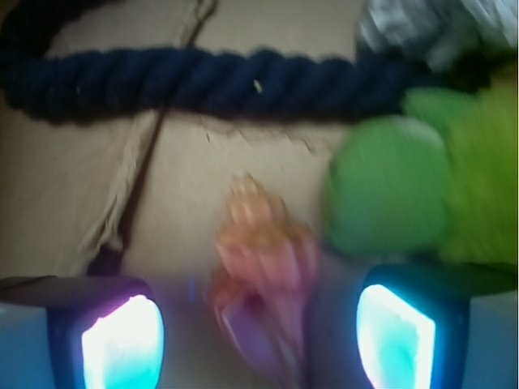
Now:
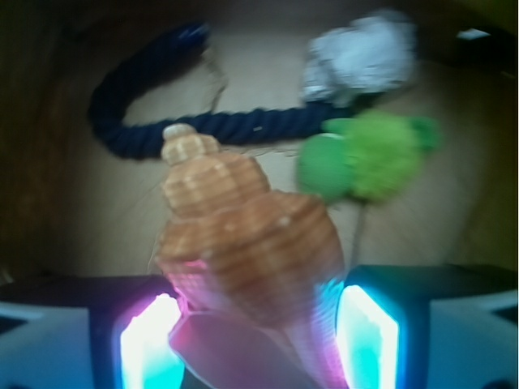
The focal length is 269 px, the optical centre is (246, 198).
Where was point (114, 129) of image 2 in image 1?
[19, 66]
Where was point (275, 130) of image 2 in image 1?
[295, 95]
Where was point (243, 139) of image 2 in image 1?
[233, 107]
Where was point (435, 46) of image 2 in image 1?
out of view
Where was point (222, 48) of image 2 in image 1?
out of view
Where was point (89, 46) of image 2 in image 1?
out of view
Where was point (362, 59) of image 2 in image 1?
out of view
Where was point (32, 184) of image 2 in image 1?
out of view
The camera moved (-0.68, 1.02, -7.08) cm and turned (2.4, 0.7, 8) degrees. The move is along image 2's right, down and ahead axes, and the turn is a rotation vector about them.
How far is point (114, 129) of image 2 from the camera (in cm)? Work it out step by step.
Match in image 1: (19, 66)
Lens distortion: too large to triangulate
Estimated depth: about 15.4 cm
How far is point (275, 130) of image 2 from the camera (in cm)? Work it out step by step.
Match in image 1: (295, 95)
Lens distortion: small
With the camera's turn undone = (295, 95) rotated by (-2.4, -0.7, -8) degrees = (277, 102)
Parallax in y = 102 - 130 = -28 px
Pixels from centre = 102 - 198 = -96 px
Depth = (focal length * move down - pixels from centre * move ahead) / parallax = (269 * 1.02 - (-96) * (-7.08)) / (-28) = (274.38 - 679.68) / (-28) = -405.3 / (-28) = 14.5 cm
